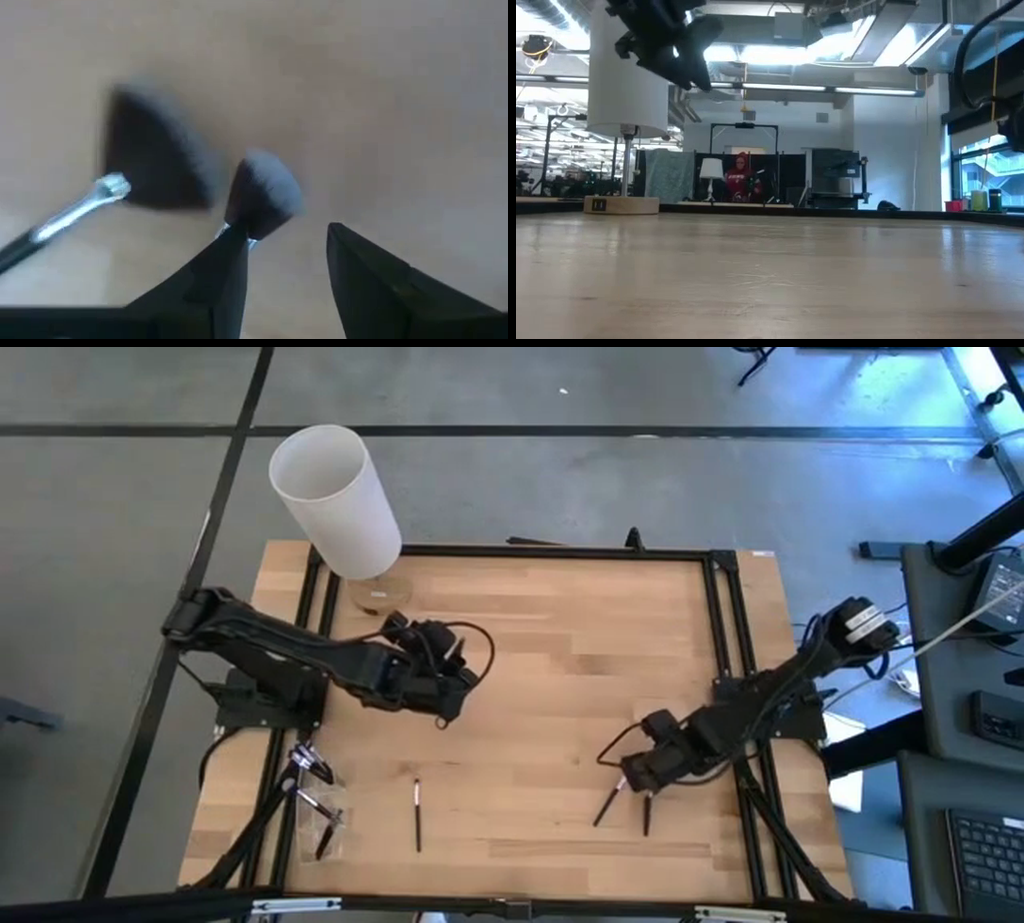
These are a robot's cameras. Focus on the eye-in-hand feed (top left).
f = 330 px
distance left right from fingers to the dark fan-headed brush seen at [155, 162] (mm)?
Just about 46 millimeters left.
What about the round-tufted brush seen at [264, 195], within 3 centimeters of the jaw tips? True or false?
True
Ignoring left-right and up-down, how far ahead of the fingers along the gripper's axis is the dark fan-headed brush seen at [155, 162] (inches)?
0.4 inches forward.
